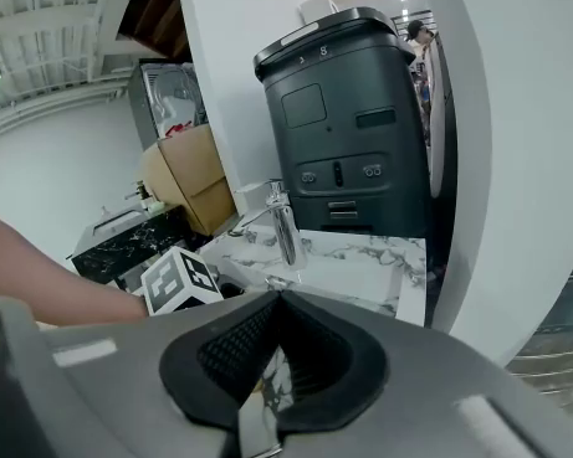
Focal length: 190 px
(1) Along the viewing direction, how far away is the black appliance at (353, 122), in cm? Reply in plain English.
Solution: From the viewpoint of this photo, the black appliance at (353, 122) is 48.7 cm away.
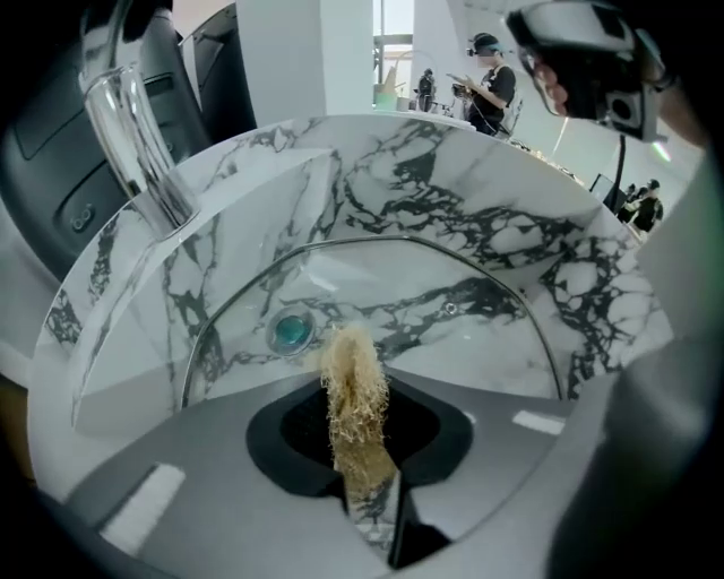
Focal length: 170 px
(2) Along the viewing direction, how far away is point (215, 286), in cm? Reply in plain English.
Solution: From the viewpoint of this photo, point (215, 286) is 12.1 cm away.
